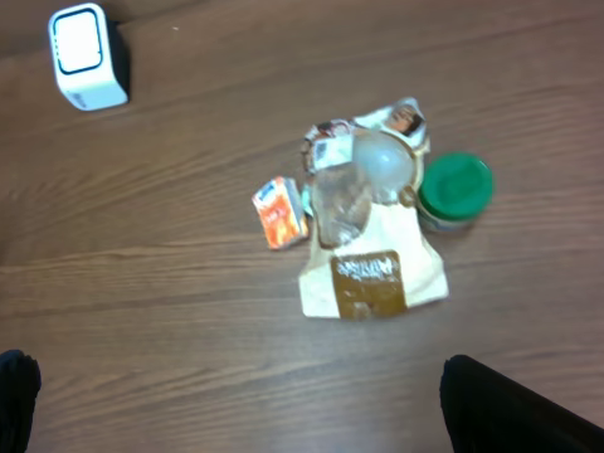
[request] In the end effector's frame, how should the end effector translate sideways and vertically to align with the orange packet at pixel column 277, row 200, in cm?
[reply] 3.3 right, then 10.3 down
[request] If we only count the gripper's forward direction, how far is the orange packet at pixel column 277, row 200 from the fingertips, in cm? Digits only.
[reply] 37.8
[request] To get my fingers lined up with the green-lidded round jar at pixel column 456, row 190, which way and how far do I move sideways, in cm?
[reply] 20.0 right
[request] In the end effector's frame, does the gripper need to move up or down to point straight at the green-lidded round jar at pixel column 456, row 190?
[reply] down
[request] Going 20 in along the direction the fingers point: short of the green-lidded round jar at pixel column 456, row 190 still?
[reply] No
